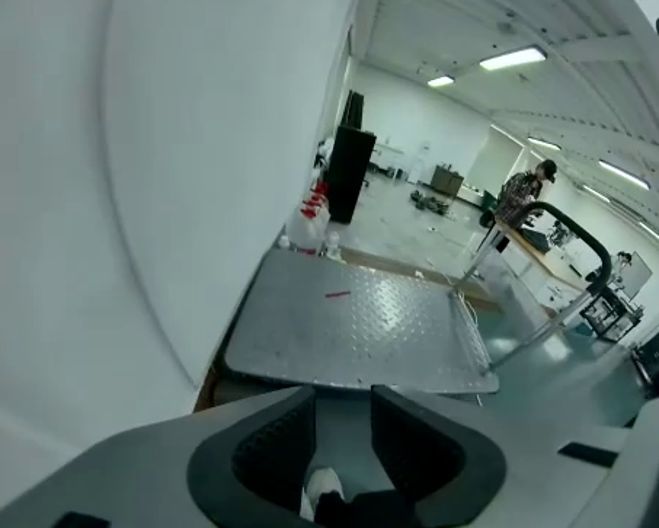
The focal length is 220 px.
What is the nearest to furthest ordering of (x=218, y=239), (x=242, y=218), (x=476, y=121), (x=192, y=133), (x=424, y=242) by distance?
(x=192, y=133), (x=218, y=239), (x=242, y=218), (x=424, y=242), (x=476, y=121)

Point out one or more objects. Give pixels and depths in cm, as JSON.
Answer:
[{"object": "large white curved wall", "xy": [172, 143], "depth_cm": 27.5}]

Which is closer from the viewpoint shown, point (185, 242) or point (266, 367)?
point (185, 242)

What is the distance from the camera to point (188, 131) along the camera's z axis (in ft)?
0.99

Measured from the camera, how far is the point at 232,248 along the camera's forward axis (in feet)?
2.12

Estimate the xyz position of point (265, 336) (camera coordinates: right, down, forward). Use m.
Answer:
(-0.214, 0.239, 0.689)

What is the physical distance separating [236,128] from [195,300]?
414 millimetres

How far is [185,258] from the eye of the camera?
402 millimetres

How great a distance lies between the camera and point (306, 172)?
1.74 metres

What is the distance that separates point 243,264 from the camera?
2.595 feet

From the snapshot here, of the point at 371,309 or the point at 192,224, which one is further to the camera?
the point at 371,309

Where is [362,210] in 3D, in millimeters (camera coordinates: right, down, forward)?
(475, -778, 3100)

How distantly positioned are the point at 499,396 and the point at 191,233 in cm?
144.6

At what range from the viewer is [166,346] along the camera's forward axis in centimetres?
38.9

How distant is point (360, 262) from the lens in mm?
1768

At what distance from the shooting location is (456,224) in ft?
12.35

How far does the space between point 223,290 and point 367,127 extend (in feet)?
18.29

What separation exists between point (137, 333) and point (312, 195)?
1.59m
